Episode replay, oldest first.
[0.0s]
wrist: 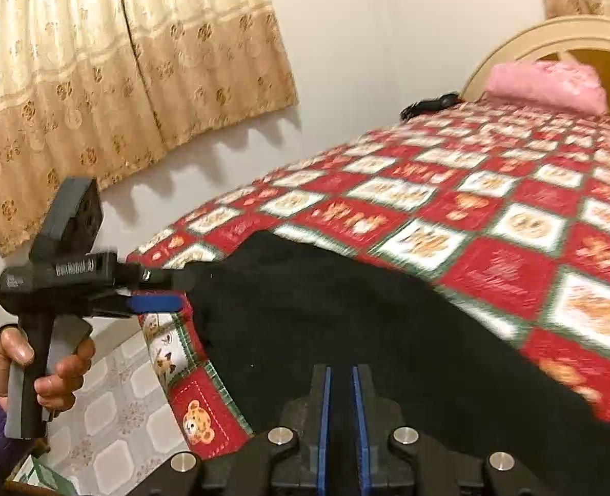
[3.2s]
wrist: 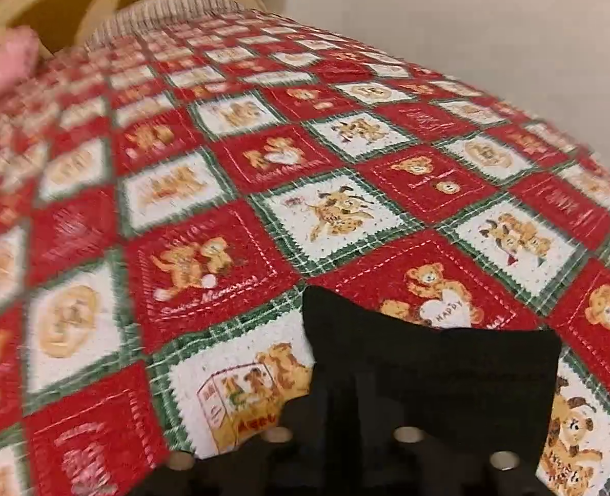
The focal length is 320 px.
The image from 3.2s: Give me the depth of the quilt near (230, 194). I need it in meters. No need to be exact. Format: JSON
{"estimate_m": 0.23}
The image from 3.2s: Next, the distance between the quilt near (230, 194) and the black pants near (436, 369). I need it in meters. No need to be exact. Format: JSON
{"estimate_m": 0.18}
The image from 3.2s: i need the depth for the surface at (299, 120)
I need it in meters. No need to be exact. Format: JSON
{"estimate_m": 0.32}
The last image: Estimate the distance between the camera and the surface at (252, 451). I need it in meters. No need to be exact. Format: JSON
{"estimate_m": 0.07}
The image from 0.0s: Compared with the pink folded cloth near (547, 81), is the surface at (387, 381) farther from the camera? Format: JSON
{"estimate": false}
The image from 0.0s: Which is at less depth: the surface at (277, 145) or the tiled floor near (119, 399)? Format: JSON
{"estimate": "tiled floor near (119, 399)"}
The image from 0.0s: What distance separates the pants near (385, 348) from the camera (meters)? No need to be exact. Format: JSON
{"estimate_m": 0.20}
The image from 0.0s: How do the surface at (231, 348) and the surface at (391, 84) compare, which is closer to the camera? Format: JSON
{"estimate": "surface at (231, 348)"}
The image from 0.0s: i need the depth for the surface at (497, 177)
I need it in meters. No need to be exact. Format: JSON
{"estimate_m": 0.41}
